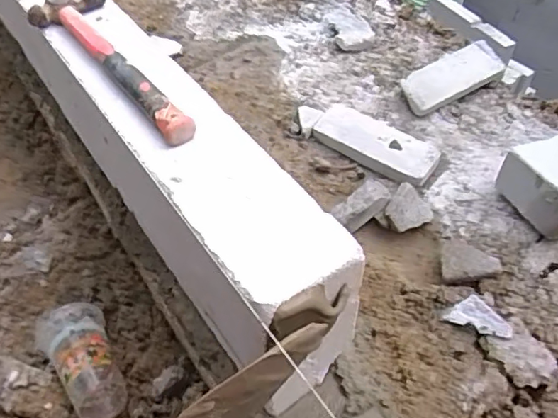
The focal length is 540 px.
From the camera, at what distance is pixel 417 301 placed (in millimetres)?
672

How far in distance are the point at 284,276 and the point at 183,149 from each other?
165 millimetres

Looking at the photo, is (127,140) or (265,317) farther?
(127,140)

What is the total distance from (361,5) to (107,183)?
646 millimetres

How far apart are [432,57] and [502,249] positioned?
408 millimetres

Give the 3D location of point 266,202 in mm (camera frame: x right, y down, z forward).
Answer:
(-10, -5, 452)

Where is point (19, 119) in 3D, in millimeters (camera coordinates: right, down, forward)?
(-496, -173, 1030)

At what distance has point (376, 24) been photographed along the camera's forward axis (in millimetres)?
1019

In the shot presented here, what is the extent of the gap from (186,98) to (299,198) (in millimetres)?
178

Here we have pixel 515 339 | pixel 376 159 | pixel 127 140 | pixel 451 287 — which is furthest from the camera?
pixel 376 159

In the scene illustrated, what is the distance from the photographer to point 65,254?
820 millimetres

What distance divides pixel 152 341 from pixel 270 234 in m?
0.384

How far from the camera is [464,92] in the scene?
34.35 inches

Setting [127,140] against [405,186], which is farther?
[405,186]

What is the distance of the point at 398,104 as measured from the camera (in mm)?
896

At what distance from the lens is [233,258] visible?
41.5 centimetres

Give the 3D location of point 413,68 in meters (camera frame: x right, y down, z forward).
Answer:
(0.236, -0.247, 0.936)

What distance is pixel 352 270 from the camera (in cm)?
42.4

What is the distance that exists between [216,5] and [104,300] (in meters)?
0.623

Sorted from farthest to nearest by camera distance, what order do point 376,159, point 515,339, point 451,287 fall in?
point 376,159, point 451,287, point 515,339

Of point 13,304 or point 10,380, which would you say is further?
point 13,304

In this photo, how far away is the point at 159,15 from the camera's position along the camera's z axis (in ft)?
3.437

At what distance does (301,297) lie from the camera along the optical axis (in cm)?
39.5
